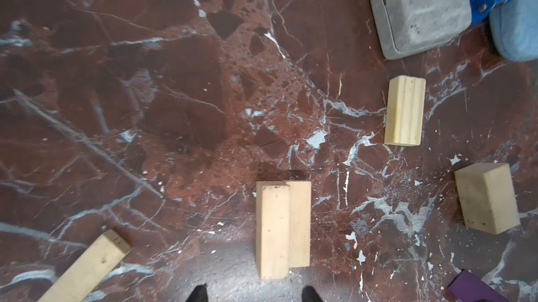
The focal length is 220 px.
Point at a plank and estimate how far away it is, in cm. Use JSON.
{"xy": [300, 187], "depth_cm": 19.9}
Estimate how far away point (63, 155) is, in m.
0.19
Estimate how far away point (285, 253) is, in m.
0.18
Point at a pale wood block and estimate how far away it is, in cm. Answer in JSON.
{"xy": [408, 88], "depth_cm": 20.8}
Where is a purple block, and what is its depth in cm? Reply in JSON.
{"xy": [470, 290], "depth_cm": 23.3}
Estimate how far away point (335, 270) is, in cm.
22.3
